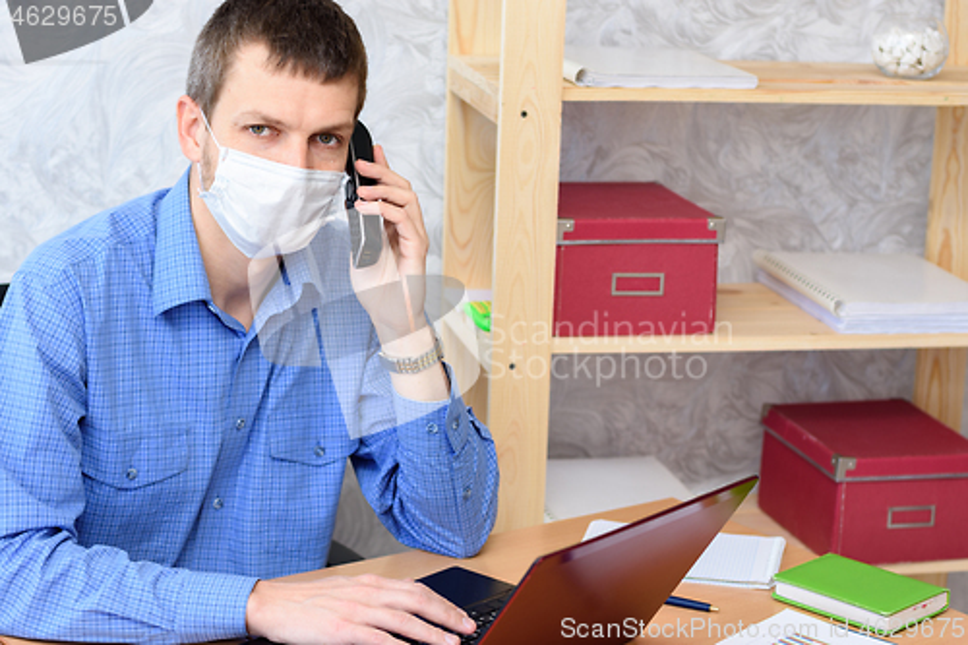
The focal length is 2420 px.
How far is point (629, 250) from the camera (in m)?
3.295
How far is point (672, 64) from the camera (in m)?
3.207
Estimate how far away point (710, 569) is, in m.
2.850
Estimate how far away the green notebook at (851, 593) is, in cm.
275.4
